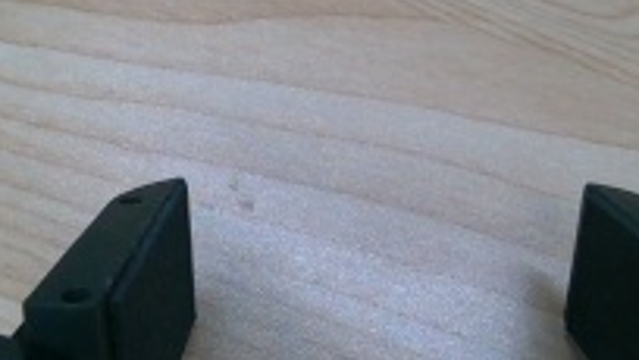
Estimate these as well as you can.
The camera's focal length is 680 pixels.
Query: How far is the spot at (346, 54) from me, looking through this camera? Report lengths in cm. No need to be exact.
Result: roughly 13 centimeters
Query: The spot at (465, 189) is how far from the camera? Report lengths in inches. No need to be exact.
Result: roughly 5 inches
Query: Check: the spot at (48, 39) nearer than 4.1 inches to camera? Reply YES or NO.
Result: NO
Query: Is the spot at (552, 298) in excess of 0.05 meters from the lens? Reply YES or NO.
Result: YES
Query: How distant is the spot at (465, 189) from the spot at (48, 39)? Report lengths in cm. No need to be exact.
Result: roughly 9 centimeters
